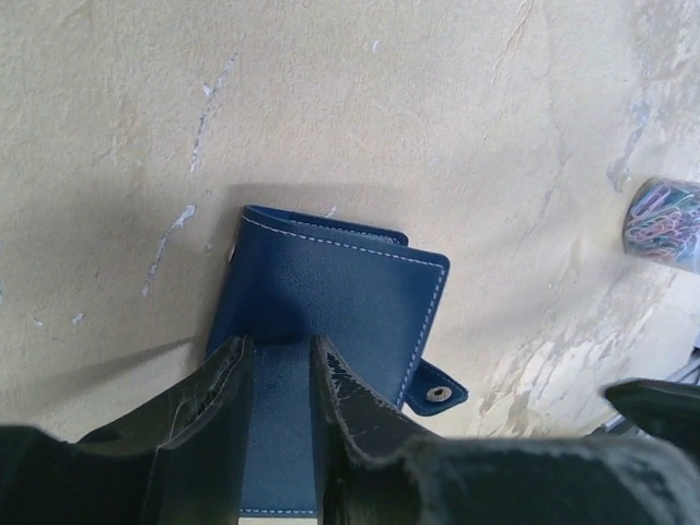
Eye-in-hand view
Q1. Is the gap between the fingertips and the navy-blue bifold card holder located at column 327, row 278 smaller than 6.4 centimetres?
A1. Yes

